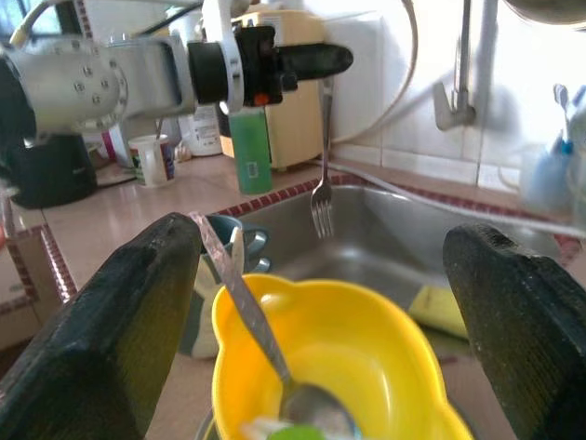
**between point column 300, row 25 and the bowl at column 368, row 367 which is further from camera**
Point column 300, row 25.

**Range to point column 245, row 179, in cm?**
Around 64.6 centimeters.

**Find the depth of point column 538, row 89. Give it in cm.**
Around 49.1 centimeters.

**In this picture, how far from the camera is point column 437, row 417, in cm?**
Around 17.1 centimeters.

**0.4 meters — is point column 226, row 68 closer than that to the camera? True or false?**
True.

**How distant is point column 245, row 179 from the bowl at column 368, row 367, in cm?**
Around 47.8 centimeters.

